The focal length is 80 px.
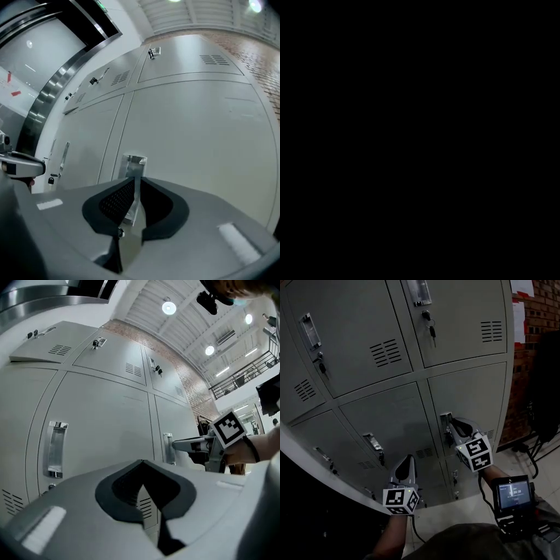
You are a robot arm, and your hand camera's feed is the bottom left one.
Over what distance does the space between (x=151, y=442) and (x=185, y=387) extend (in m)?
1.905

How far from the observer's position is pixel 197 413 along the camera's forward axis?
1514mm

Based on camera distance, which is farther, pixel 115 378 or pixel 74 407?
pixel 115 378

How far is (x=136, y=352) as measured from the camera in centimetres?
37.4

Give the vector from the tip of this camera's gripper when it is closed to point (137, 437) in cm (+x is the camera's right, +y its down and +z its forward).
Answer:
(-1.4, -0.8, 9.5)

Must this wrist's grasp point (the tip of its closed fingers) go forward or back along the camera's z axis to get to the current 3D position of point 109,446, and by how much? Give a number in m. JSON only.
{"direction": "forward", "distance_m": 0.054}

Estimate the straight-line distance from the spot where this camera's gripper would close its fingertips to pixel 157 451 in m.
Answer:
0.121

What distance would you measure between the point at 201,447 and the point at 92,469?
0.831ft

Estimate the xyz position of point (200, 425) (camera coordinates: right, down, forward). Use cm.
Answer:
(72.5, 6.5, 87.2)

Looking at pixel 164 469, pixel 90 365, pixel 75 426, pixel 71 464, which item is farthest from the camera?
pixel 90 365

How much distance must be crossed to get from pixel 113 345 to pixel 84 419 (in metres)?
0.391

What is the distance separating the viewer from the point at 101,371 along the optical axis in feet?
0.729

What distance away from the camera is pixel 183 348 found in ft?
10.962

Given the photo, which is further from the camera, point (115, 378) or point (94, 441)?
point (115, 378)

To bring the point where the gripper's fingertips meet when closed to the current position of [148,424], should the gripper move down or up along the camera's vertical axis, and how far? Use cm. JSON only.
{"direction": "up", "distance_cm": 4.0}

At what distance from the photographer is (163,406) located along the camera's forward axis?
30.6 centimetres

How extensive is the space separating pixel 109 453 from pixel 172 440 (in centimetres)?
20.2

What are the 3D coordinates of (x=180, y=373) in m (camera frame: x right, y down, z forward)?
(1.052, -1.209, 1.862)

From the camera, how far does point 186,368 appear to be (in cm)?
263.1

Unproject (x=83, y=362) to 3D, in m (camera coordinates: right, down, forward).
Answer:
(-0.179, -0.184, 0.200)

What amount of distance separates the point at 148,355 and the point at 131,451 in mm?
542

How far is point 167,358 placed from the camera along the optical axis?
6.270 ft

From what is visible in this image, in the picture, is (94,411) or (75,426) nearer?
(75,426)

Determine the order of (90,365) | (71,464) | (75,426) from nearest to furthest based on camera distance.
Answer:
(71,464), (75,426), (90,365)

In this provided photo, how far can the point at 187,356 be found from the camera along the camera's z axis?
371.3 centimetres

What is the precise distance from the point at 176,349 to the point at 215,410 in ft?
11.591

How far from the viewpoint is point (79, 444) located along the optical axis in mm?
137
